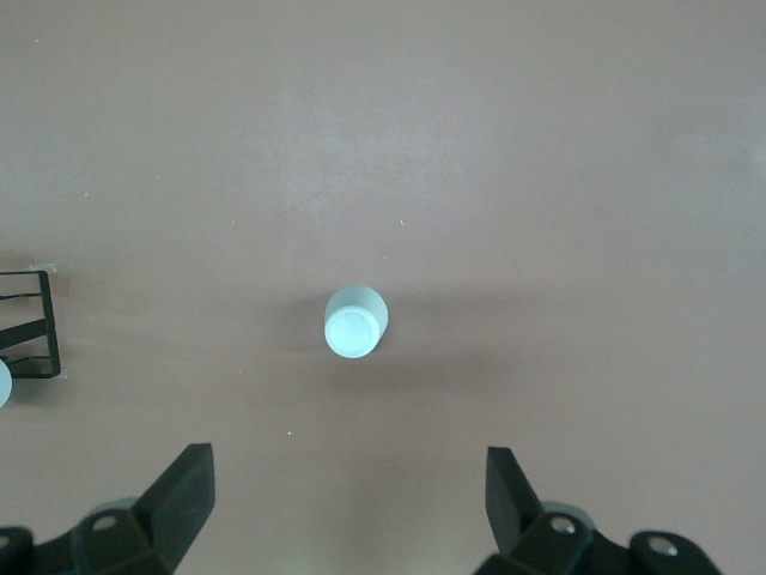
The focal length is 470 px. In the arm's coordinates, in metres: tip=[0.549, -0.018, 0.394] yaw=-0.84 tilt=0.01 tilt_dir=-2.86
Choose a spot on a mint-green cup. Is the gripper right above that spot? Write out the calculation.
Mint-green cup: at (356, 325)
Spot straight below the gripper: (375, 300)
Offset right in the image ≈ -0.019 m
Offset up in the image ≈ -0.017 m
Image right, in the arm's axes = (cos(yaw), sin(yaw)) = (cos(-0.84), sin(-0.84)) = (0.667, -0.745)
Image up, in the arm's axes = (-sin(yaw), cos(yaw)) = (0.745, 0.667)
Move = offset right × image right + offset up × image up = -0.019 × (0.667, -0.745) + (-0.017) × (0.745, 0.667) = (-0.025, 0.003) m
New position = tip + move = (0.549, -0.018) + (-0.025, 0.003) = (0.524, -0.015) m
Distance to move = √((-0.025)² + 0.003²) = 0.025 m
Lined up (within 0.02 m)? 0.025 ≥ 0.02, so no
